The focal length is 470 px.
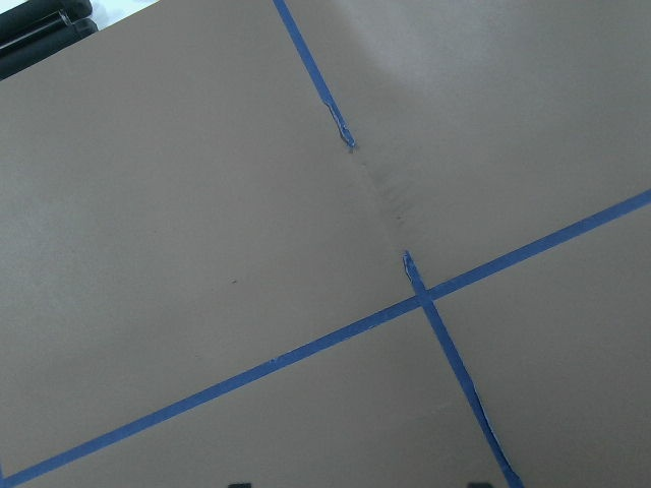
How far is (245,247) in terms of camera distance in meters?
0.421

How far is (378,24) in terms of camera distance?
17.64 inches

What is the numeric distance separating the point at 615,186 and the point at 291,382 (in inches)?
12.10

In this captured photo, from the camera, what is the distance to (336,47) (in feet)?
1.477

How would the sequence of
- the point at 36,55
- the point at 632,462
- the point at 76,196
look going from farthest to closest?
the point at 36,55 → the point at 76,196 → the point at 632,462

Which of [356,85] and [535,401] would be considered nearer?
[535,401]

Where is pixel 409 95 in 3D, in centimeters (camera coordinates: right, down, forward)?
(7.5, -13.7, 42.8)

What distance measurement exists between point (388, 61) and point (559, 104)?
0.507 ft

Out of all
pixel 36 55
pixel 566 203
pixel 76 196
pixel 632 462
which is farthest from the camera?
pixel 36 55

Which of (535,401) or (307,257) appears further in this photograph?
(307,257)

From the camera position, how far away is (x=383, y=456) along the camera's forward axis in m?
0.365

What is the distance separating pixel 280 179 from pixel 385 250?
4.56 inches

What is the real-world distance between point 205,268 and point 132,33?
10.62 inches

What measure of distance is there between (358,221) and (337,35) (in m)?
0.187

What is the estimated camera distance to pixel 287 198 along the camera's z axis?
424 mm

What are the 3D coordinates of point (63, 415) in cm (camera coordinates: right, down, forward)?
(-23.0, 14.8, 41.3)

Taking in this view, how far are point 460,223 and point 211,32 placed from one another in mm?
312

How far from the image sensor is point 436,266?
0.390 meters

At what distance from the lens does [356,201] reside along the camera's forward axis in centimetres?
41.3

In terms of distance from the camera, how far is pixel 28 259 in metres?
0.454

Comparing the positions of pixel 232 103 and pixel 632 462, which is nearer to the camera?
pixel 632 462

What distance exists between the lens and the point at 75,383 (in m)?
0.418

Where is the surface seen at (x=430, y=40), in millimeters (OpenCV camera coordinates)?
(97, -191, 436)
